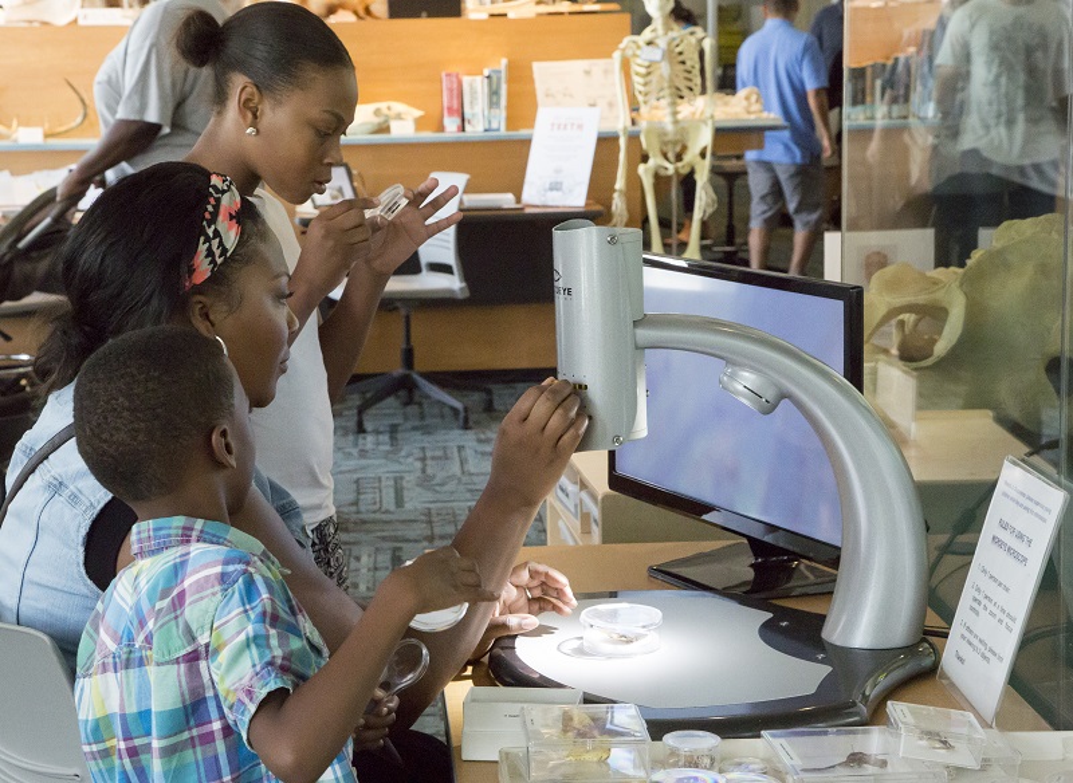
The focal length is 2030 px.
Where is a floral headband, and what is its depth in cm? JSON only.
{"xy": [216, 231], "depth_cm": 228.9}
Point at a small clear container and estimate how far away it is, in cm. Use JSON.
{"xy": [936, 734], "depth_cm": 198.5}
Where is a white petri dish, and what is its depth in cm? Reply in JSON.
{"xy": [620, 629], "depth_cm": 229.7}
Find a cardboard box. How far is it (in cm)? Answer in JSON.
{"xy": [502, 717], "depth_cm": 210.2}
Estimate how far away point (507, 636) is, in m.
2.337
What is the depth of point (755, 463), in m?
2.534
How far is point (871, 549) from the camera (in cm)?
221.9
